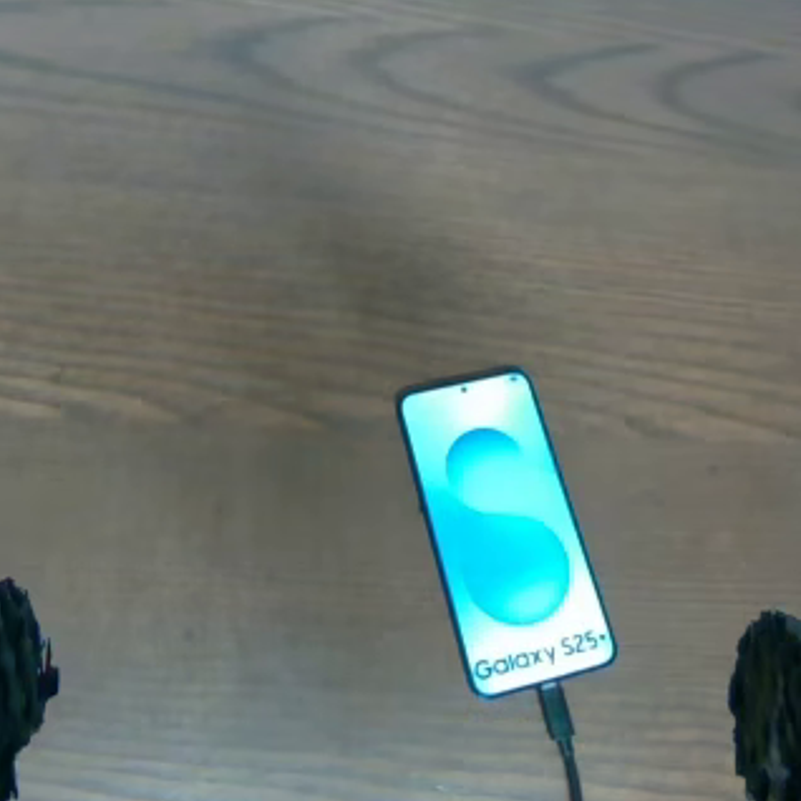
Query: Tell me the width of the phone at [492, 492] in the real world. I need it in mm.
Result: 74 mm
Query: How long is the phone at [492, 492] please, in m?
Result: 0.160 m
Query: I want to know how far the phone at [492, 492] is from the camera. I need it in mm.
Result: 426 mm
